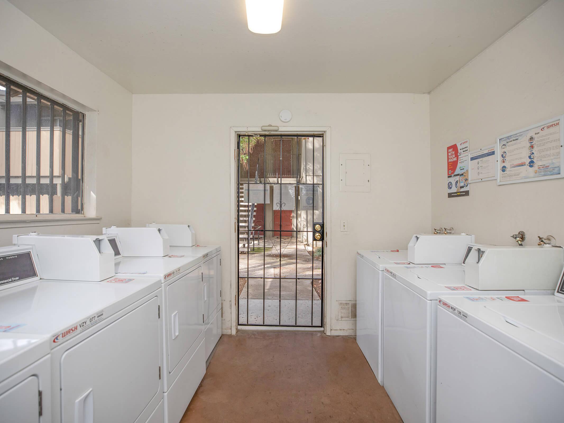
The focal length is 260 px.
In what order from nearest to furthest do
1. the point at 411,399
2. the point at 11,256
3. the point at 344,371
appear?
the point at 11,256 → the point at 411,399 → the point at 344,371

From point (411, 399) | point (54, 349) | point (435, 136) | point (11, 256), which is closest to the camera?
point (54, 349)

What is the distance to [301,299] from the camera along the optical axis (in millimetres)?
3033

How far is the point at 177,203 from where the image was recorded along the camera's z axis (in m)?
2.81

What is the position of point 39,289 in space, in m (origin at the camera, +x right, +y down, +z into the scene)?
(-1.15, 0.37, 1.22)

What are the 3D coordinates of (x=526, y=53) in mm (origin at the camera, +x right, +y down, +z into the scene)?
(1562, -1014, 1735)

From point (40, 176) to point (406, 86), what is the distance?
3.24 meters

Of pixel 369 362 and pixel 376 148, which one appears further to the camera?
pixel 376 148

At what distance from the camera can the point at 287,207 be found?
297cm

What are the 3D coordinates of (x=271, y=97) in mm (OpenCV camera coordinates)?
(-112, -1213, 2814)

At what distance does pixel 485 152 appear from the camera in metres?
2.08

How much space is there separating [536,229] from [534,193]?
22 cm

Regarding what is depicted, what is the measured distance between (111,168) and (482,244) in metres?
3.23

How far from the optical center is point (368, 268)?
2.29 m

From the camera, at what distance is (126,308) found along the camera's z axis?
1.14 metres

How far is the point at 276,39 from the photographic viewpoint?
1.93 m

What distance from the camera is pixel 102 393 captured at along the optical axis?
964 millimetres

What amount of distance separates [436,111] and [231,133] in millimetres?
2105

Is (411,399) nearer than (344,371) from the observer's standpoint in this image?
Yes

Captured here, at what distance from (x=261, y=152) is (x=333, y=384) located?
225 cm

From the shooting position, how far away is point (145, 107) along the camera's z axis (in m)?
2.80

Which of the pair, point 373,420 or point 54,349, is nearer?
point 54,349

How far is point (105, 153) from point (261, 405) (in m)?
2.43
